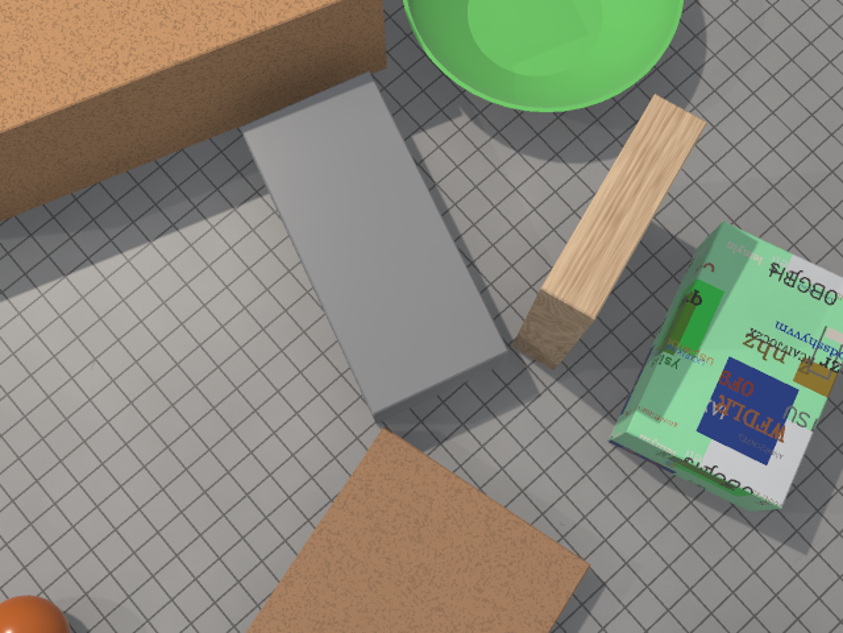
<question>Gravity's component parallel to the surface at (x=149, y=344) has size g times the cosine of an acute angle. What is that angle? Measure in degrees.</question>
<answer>about 90°</answer>
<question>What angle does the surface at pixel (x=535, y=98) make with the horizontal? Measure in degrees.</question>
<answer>about 45°</answer>
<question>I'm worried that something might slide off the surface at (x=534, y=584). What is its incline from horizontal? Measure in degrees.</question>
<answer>about 0°</answer>
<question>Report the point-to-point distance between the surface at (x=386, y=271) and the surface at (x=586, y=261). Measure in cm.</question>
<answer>about 12 cm</answer>
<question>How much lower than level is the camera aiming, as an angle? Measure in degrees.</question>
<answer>about 78°</answer>
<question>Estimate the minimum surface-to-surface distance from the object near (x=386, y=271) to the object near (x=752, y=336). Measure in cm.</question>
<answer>about 7 cm</answer>
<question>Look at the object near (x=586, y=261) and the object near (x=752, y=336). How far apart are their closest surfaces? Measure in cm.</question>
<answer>about 3 cm</answer>
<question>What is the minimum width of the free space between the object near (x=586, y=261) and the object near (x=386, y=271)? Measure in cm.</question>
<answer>about 1 cm</answer>
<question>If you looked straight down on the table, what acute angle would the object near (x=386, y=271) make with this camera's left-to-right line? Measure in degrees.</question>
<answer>about 65°</answer>
